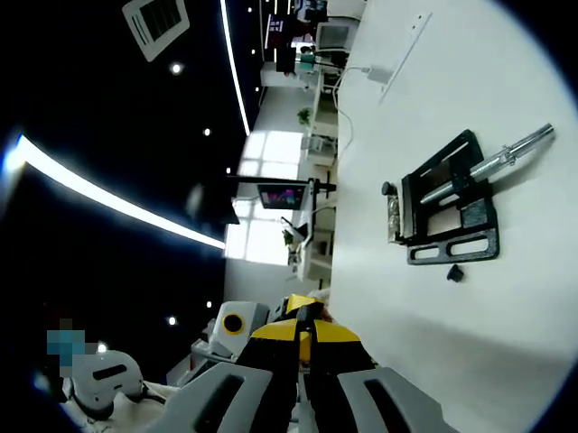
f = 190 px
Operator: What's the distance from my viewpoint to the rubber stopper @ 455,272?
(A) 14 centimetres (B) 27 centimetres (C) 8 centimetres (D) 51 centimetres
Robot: (A)
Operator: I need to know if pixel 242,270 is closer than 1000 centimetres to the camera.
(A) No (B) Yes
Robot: (B)
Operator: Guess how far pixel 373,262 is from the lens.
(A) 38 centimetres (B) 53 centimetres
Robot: (A)
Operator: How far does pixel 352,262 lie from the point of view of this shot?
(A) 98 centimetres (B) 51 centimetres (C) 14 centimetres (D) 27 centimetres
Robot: (B)
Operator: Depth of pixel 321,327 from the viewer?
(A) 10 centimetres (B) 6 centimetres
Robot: (A)
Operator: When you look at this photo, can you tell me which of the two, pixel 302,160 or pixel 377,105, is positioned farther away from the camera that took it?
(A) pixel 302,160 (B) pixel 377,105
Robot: (A)
